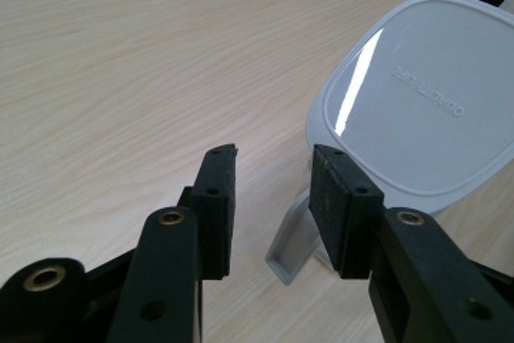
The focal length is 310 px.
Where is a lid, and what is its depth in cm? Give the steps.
Location: (436, 103)
Edges: (363, 37), (511, 156)
Size in pixels = sqrt((511 - 363)**2 + (156 - 37)**2) = 190 px
Physical size ~ 8.9 cm
Depth = focal length * physical size / size in pixels = 310 * 8.9 / 190 = 14.5 cm
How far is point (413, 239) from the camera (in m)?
0.067
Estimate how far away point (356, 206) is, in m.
0.079
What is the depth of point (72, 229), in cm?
21.8
